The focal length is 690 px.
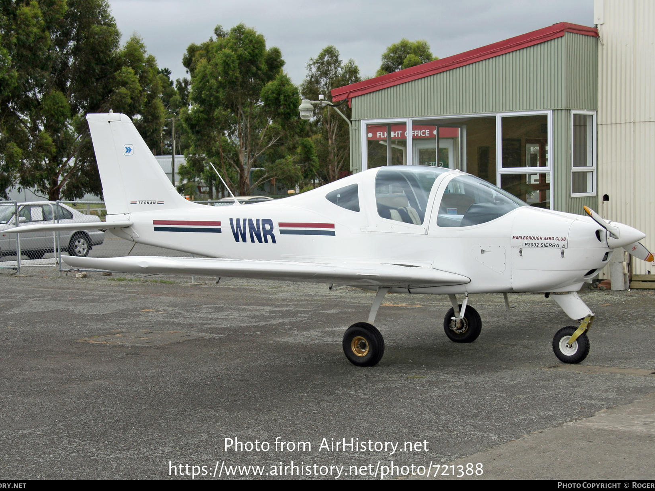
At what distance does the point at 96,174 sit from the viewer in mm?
35663

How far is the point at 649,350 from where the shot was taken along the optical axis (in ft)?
23.8

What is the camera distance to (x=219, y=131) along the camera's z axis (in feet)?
137

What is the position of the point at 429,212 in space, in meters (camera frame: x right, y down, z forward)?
(1.03, -0.34, 7.01)

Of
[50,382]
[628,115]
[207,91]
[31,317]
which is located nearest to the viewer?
[50,382]

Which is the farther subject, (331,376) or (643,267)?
(643,267)

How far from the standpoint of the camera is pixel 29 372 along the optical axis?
6916mm

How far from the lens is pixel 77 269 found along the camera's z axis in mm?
16191

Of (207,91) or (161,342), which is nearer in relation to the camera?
(161,342)

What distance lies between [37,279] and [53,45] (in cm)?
2226

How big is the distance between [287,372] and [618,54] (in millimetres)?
9103

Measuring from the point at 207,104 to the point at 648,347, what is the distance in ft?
119

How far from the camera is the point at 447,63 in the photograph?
12.8 m

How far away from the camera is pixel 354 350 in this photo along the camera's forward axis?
22.8ft

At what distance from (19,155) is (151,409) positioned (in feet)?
93.5

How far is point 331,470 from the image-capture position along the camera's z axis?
4.12 meters

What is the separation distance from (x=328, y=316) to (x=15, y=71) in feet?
77.2

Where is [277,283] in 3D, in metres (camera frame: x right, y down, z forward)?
(-1.01, 0.77, 13.83)

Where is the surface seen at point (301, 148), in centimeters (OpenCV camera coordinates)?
(-161, -603, 4275)

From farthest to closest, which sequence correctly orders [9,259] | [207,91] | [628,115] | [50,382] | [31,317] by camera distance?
[207,91] → [9,259] → [628,115] → [31,317] → [50,382]

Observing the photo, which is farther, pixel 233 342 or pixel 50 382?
pixel 233 342

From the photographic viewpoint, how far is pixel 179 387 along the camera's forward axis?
6.22 metres

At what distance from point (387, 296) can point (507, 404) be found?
6.52 metres
